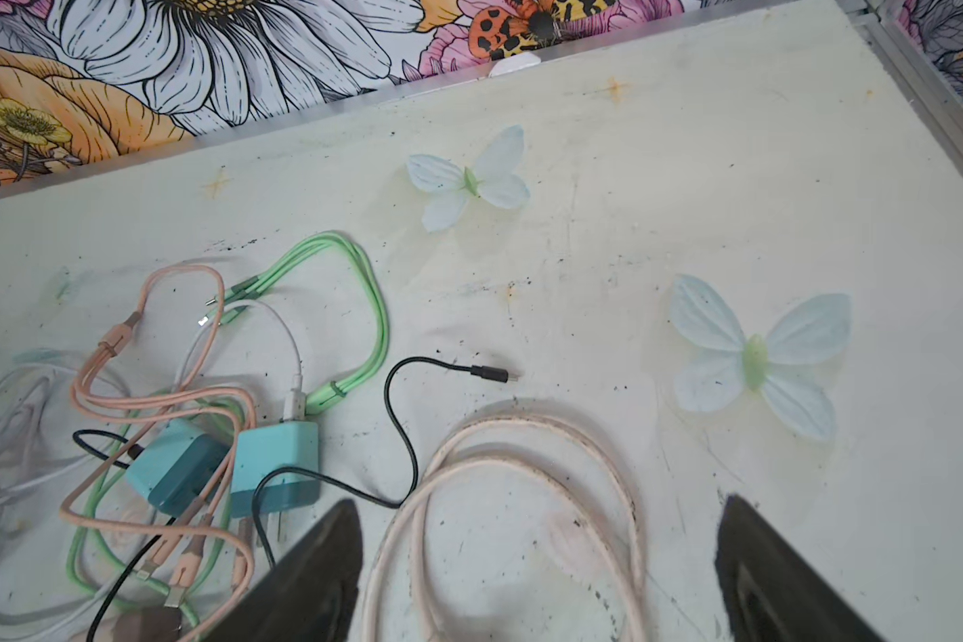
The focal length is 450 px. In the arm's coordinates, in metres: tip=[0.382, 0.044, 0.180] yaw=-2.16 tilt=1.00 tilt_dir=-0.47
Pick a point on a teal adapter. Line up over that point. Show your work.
Teal adapter: at (179, 460)
Spot straight below the gripper: (594, 532)
Error right in the image ≈ -0.244 m
Error up in the image ≈ 0.039 m
Image right, in the arm's axes = (cos(yaw), sin(yaw)) = (cos(-2.16), sin(-2.16)) = (-0.556, -0.831)
Image up, in the arm's axes = (-sin(yaw), cos(yaw)) = (0.831, -0.556)
Move = error right × image right + error up × image up = -0.244 × (-0.556, -0.831) + 0.039 × (0.831, -0.556) = (0.168, 0.181) m
New position = tip + move = (0.382, 0.044) + (0.168, 0.181) = (0.550, 0.225) m
Distance to move = √(0.168² + 0.181²) = 0.247 m
Lined up to begin with (within 0.02 m)? 0.247 ≥ 0.02, so no
